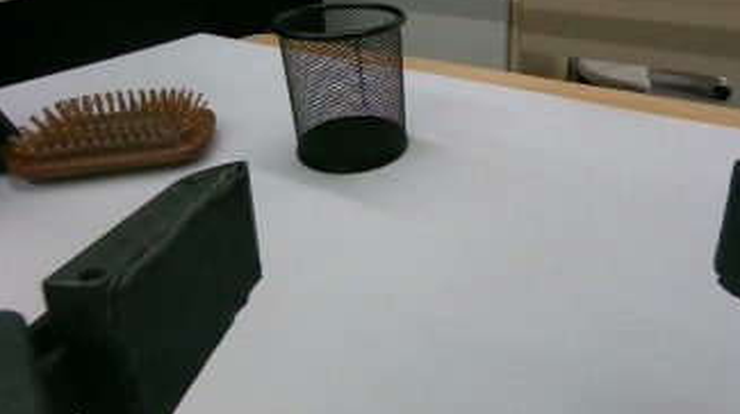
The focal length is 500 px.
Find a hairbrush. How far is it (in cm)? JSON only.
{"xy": [108, 135], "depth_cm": 35.2}
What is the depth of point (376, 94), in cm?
32.1
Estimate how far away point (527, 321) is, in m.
0.218
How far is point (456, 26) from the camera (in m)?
1.577
